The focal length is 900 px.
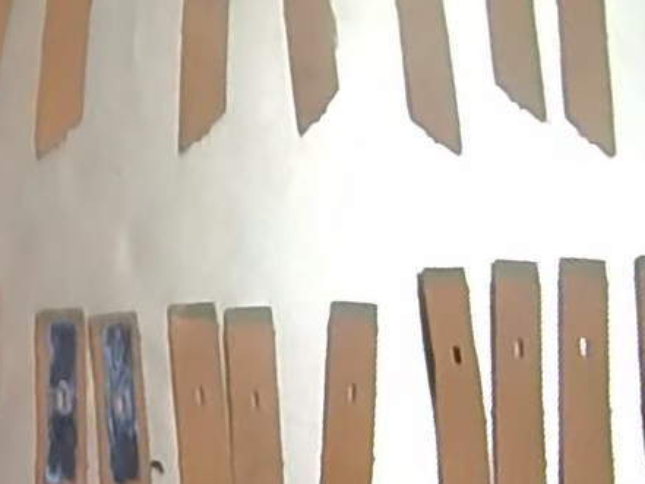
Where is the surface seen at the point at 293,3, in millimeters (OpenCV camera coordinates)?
(-11, -88, 334)

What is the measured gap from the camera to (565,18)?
351 mm

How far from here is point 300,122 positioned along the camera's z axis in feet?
1.071

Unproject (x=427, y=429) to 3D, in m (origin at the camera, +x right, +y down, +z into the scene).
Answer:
(0.035, 0.063, 0.307)

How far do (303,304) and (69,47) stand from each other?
127 mm

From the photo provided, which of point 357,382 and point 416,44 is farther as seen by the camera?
point 416,44

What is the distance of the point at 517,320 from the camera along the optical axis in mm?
320

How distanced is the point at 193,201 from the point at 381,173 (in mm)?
68

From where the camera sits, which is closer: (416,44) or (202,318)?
(202,318)

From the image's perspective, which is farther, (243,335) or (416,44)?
(416,44)

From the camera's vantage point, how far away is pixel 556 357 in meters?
0.319

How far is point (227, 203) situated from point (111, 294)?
0.052m

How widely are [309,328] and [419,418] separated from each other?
47 millimetres

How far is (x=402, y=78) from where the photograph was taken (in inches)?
13.17

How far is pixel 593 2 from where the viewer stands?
35.3cm

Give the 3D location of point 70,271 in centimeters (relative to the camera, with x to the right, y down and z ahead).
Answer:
(-8.7, 1.0, 30.3)

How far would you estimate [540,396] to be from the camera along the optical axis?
0.316m

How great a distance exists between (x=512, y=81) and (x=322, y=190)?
3.19 inches

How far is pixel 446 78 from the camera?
0.336 meters

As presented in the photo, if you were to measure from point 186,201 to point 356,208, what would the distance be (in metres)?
0.060

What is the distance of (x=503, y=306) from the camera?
1.052 ft
